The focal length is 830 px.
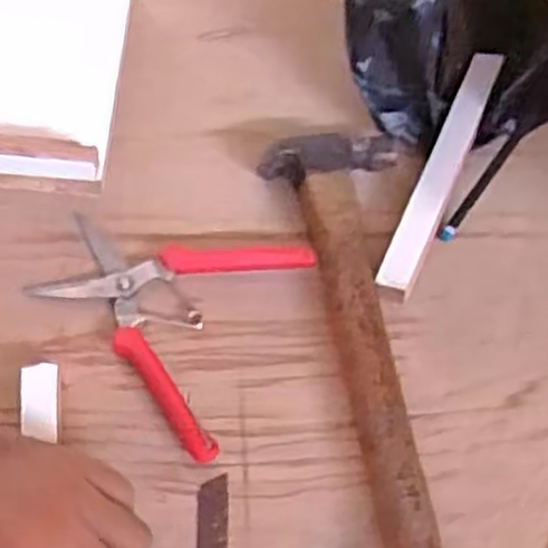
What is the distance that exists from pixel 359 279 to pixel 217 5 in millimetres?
253

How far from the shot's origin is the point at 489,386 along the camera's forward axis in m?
0.533

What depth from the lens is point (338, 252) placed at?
53.9cm

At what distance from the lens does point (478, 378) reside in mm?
535

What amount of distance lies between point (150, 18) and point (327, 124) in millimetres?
156

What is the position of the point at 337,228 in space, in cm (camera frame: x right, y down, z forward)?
(3.9, -2.8, 54.8)

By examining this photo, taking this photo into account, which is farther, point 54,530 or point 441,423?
point 441,423

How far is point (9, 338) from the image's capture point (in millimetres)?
506

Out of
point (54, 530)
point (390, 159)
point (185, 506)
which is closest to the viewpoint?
point (54, 530)

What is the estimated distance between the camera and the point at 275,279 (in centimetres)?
54.7

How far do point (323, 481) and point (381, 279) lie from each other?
0.134 m

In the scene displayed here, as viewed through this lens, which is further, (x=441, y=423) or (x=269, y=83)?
(x=269, y=83)

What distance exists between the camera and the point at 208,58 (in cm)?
62.7

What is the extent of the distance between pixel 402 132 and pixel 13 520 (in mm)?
369

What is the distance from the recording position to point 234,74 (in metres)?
0.622

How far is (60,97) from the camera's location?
22.78 inches

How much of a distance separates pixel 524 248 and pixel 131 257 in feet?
0.857

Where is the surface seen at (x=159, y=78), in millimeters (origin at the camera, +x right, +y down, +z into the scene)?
(-84, -138, 607)

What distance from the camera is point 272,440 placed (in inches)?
19.50

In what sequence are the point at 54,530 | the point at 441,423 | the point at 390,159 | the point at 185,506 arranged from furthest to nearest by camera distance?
the point at 390,159 → the point at 441,423 → the point at 185,506 → the point at 54,530

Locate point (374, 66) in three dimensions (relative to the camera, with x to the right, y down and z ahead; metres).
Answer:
(0.063, -0.132, 0.571)

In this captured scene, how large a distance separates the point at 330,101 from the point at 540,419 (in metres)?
0.261

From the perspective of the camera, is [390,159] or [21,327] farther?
[390,159]
